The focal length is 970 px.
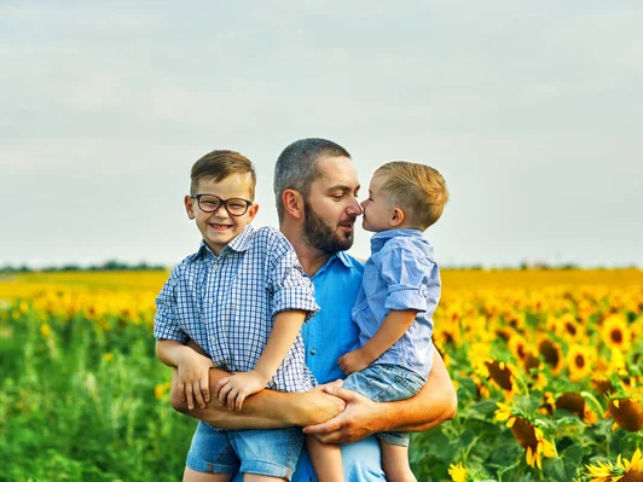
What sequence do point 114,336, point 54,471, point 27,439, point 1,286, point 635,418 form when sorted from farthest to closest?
point 1,286, point 114,336, point 27,439, point 54,471, point 635,418

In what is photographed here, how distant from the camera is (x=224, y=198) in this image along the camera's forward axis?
9.42 ft

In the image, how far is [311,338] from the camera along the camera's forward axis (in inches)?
118

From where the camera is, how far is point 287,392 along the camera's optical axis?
2.83m

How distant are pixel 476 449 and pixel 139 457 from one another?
7.54 feet

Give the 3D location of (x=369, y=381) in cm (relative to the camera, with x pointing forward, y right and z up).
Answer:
(290, 14, -42)

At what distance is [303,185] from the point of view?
3.07m

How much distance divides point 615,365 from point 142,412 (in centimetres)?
349

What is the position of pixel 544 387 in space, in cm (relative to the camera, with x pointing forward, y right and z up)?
(381, 88, -58)

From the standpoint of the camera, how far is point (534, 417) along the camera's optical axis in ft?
11.4

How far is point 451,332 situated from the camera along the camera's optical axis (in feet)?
17.9

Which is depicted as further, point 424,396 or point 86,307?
point 86,307

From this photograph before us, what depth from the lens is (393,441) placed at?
3030 mm

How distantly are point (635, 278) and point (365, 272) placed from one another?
17346 mm

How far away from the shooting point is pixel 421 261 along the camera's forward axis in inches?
117

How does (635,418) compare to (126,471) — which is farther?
(126,471)

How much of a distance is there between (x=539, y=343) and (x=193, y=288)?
251 cm

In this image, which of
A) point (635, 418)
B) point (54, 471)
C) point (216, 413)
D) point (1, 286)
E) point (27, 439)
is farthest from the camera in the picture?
point (1, 286)

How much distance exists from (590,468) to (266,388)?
100 cm

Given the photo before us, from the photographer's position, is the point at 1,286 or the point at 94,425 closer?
the point at 94,425

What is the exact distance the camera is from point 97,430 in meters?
6.19

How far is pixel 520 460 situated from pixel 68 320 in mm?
9719

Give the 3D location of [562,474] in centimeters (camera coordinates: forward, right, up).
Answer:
(337, 84, -81)
